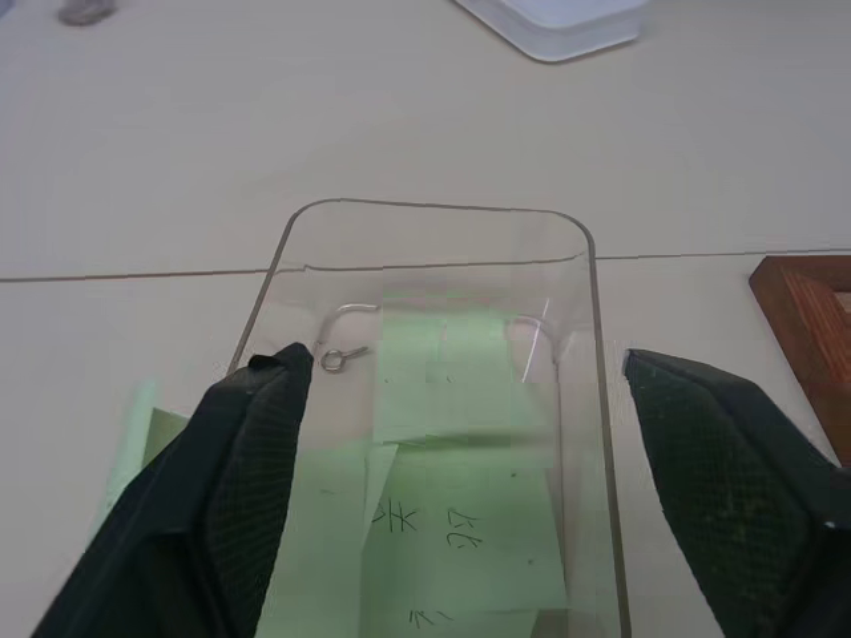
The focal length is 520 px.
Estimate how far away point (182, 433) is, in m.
0.067
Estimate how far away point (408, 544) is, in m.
0.154
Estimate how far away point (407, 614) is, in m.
0.142
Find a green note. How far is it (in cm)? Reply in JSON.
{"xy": [462, 541], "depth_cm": 15.5}
